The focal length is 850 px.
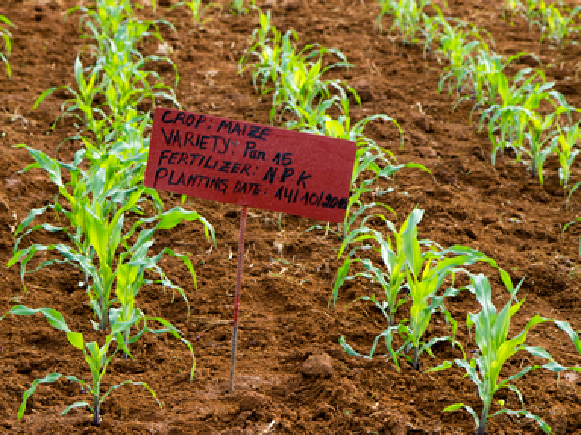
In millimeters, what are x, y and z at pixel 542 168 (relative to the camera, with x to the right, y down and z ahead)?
(1309, -253, 4512)

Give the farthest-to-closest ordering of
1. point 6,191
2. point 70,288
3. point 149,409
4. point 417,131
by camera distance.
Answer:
point 417,131, point 6,191, point 70,288, point 149,409

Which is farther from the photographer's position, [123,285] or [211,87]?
[211,87]

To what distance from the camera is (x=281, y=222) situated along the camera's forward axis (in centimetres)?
389

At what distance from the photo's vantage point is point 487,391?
8.35ft

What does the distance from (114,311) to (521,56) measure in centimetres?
427

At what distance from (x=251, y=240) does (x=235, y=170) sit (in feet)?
3.90

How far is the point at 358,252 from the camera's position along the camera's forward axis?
362 centimetres

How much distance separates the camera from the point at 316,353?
2.90m

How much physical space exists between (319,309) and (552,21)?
4042mm

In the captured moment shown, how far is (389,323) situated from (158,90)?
2.85 metres

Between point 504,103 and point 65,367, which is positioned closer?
point 65,367

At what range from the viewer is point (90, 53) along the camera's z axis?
5874mm

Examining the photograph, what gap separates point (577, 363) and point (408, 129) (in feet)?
7.04

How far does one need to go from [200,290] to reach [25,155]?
1.61 meters

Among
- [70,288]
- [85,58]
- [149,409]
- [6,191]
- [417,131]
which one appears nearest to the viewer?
[149,409]

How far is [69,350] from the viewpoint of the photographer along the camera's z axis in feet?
9.56

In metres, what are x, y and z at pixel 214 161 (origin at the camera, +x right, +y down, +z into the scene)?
(-0.23, -0.17, 2.54)

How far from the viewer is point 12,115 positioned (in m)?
4.78

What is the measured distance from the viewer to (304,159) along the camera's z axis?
251 centimetres

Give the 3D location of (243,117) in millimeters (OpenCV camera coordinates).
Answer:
(-278, -589, 4969)

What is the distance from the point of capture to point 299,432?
8.46 feet

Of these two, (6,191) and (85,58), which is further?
(85,58)
